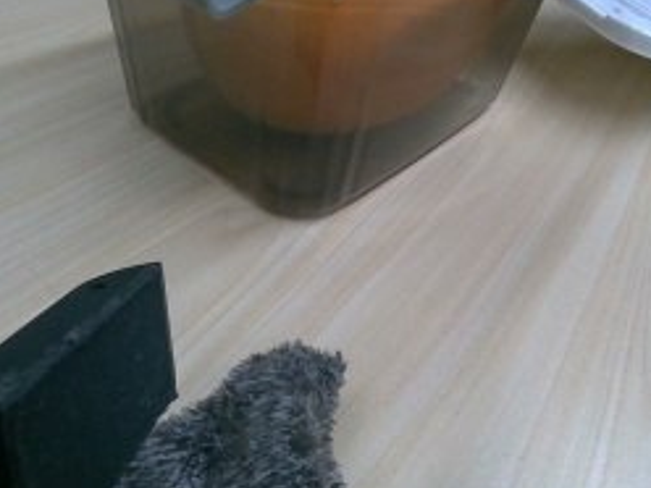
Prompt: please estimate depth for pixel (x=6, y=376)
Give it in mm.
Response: approximately 62 millimetres

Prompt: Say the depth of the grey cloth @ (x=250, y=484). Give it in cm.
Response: approximately 12.9 centimetres

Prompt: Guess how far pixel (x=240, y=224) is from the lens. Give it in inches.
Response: approximately 9.8 inches

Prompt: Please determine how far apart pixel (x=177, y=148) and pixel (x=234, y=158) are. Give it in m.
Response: approximately 0.045 metres

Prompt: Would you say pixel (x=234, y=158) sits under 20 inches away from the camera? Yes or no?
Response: yes

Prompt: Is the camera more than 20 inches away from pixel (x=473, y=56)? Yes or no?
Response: no

